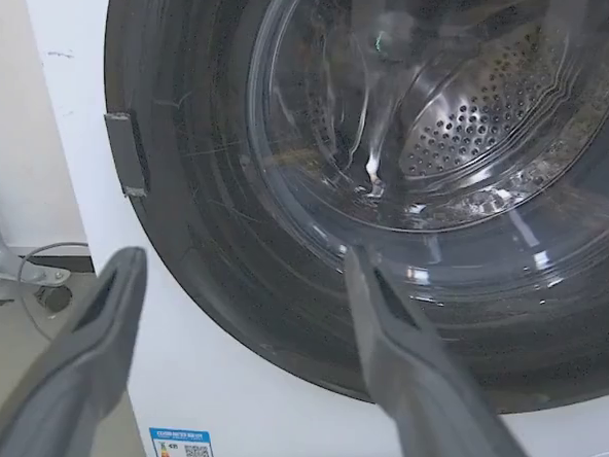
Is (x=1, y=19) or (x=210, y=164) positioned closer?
(x=210, y=164)

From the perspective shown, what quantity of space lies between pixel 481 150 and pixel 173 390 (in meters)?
0.37

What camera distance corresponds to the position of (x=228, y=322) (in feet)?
1.38

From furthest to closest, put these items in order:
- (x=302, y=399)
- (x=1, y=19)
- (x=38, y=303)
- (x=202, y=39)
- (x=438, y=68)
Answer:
(x=38, y=303) → (x=1, y=19) → (x=302, y=399) → (x=438, y=68) → (x=202, y=39)

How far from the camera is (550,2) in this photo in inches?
14.01

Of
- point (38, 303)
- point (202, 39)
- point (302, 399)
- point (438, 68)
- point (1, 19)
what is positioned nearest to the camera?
point (202, 39)

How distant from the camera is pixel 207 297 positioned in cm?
40.8

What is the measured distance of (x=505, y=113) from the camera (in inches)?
15.81

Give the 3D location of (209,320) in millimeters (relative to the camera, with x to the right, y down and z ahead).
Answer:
(-89, 86, 460)

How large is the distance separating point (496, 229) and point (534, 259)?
1.50 inches

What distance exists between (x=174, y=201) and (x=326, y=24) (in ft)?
0.56

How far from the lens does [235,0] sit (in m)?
0.33

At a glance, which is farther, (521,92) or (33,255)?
(33,255)

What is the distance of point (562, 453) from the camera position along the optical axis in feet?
1.67

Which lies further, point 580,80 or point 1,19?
point 1,19

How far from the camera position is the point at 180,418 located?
52.6cm

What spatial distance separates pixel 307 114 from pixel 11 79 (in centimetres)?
77.9

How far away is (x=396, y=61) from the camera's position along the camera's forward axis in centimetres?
38.5

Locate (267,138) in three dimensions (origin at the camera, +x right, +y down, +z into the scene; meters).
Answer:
(-0.030, -0.070, 0.396)

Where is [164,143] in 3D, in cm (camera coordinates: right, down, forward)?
(-10.1, -6.1, 35.4)

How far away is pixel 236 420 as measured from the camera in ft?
1.71

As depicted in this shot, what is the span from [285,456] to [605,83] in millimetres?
455

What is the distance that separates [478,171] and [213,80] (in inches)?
8.86
